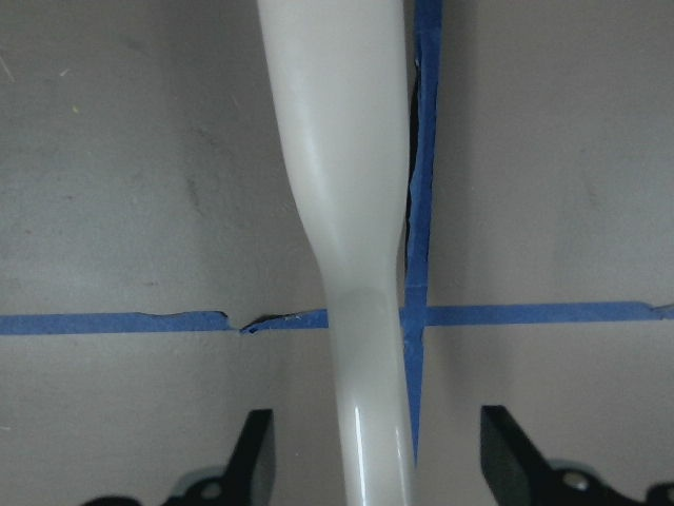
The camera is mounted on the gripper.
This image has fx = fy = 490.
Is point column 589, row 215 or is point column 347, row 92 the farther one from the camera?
Point column 589, row 215
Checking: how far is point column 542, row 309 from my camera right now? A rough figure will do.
0.22 metres
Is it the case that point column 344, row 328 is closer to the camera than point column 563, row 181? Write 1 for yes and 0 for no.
1
